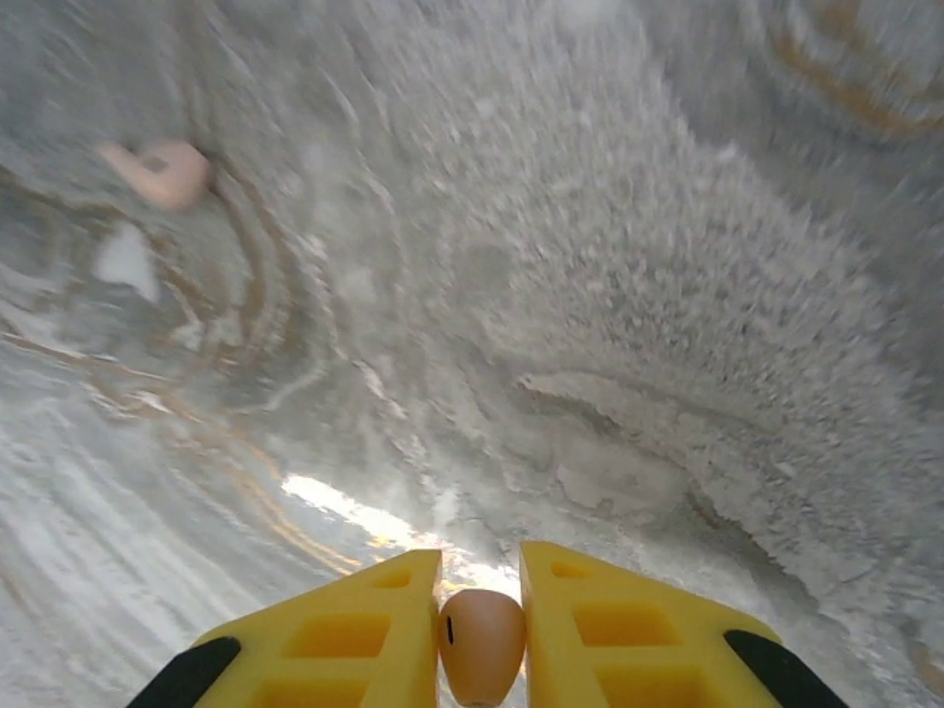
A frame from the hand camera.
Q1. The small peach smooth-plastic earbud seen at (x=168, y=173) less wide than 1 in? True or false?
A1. True.

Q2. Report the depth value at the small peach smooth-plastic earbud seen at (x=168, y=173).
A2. Somewhere near 0.132 m.

